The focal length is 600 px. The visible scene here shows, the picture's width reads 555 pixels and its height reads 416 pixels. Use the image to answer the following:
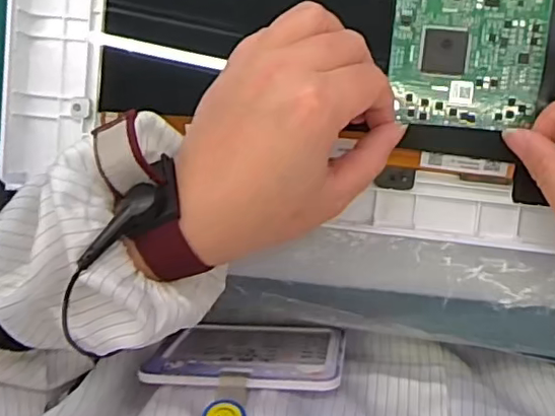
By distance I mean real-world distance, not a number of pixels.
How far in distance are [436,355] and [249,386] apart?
0.11 metres

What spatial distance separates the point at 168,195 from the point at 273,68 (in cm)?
6.3

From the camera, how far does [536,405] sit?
29.5 cm

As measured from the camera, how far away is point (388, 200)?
0.29m

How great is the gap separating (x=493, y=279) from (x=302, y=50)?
15.1 cm

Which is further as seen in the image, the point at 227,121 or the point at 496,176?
the point at 496,176

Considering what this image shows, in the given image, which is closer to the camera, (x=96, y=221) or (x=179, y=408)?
(x=96, y=221)

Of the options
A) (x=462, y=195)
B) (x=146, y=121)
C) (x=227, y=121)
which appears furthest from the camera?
(x=462, y=195)

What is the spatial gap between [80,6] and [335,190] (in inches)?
6.71

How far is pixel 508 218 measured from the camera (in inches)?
11.27

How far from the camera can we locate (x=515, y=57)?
272mm

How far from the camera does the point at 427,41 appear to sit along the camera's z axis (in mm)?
277

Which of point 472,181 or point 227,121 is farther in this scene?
point 472,181

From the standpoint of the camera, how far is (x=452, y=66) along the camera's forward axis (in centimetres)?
27.6

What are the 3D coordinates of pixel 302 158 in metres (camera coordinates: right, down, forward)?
(0.010, -0.018, 0.223)

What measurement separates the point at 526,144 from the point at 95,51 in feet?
0.71

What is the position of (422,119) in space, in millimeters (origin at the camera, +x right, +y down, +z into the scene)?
(69, -42, 280)

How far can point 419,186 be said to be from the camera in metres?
0.29

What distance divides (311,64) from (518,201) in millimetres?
126

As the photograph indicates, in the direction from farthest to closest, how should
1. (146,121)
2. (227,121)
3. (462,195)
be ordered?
1. (462,195)
2. (146,121)
3. (227,121)

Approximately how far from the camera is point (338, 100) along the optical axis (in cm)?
22.4

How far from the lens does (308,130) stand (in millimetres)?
221

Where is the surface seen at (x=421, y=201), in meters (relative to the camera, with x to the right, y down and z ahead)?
(0.071, -0.003, 0.291)
